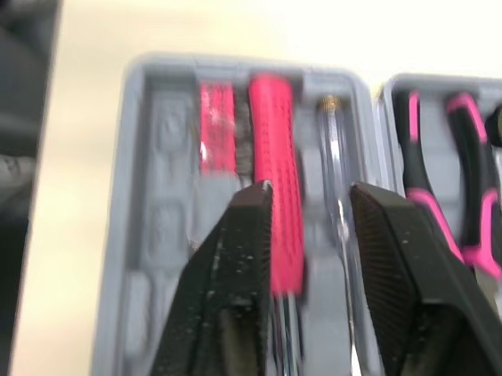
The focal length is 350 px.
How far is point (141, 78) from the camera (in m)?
0.169
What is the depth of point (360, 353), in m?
0.151
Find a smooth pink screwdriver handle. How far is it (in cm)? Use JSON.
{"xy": [270, 91], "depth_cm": 17.4}
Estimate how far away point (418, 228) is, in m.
0.067
